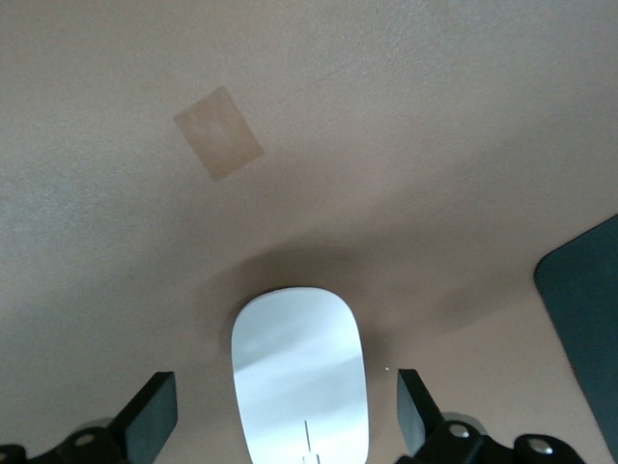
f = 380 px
Quick check: fingertips to the mouse, along the approach axis, how far? Reply in plain English.

Something like 0.006m.

Sideways and up-down adjustment to point the claw at the mouse? Reply in plain English.

Shift 0.003m to the right and 0.010m up.

